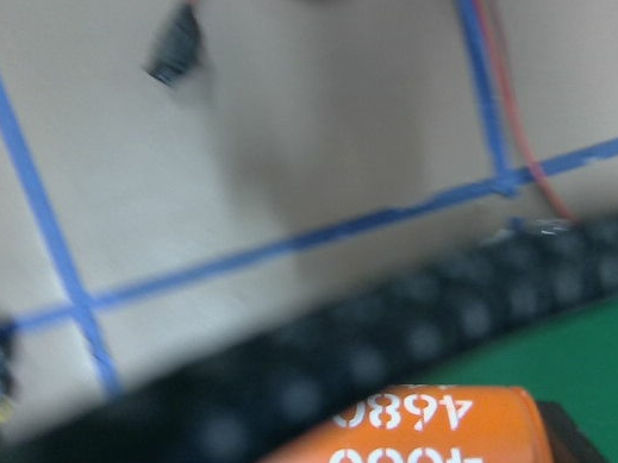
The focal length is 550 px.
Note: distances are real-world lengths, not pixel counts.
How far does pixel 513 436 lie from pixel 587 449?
0.056 feet

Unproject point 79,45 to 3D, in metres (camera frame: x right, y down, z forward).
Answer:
(-0.114, -0.092, 0.276)

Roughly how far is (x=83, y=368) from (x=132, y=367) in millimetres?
26

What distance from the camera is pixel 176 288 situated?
0.304m

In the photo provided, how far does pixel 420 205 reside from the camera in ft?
1.004

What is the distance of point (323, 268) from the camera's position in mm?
308

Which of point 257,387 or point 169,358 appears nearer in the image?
point 257,387

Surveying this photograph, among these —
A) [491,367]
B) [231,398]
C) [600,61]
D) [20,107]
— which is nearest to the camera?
[231,398]

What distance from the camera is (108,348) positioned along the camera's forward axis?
0.308m

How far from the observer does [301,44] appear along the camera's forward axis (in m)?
0.284

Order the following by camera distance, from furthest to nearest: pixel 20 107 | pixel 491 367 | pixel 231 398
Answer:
pixel 20 107 → pixel 491 367 → pixel 231 398

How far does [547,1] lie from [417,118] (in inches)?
3.66

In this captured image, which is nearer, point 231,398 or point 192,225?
point 231,398

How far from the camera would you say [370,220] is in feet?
1.002

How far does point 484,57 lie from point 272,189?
0.134 m

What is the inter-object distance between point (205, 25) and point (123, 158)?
0.263 feet

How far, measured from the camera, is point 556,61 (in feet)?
0.975

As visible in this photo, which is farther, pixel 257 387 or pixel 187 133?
pixel 187 133

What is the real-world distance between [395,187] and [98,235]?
162 millimetres

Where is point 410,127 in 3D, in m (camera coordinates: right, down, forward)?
(0.055, -0.056, 0.297)

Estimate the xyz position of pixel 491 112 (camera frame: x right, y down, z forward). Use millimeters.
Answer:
(100, -65, 299)

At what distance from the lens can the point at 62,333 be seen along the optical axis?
304 millimetres

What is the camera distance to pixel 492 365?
0.254 meters
